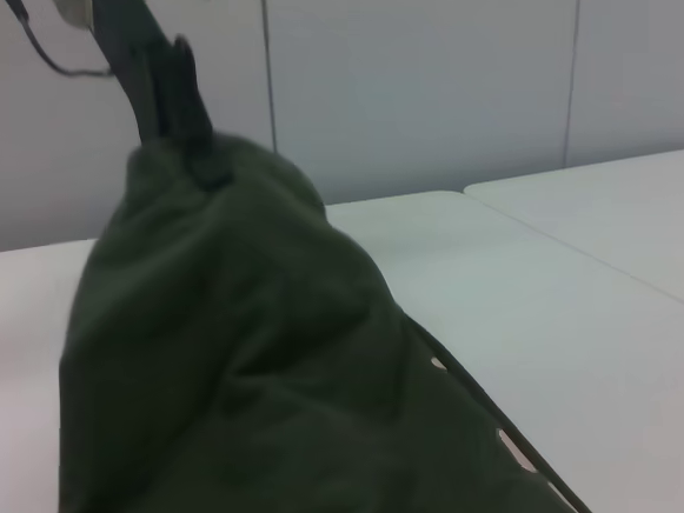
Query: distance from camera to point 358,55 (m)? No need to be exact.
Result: Roughly 0.81 m from the viewpoint.
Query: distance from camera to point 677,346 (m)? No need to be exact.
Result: Roughly 0.47 m from the viewpoint.
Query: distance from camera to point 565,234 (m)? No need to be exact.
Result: Roughly 0.68 m from the viewpoint.
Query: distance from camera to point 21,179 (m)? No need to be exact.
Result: Roughly 0.75 m from the viewpoint.
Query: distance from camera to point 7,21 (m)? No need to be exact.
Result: Roughly 0.69 m from the viewpoint.
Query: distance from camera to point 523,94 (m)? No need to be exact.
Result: Roughly 0.89 m from the viewpoint.
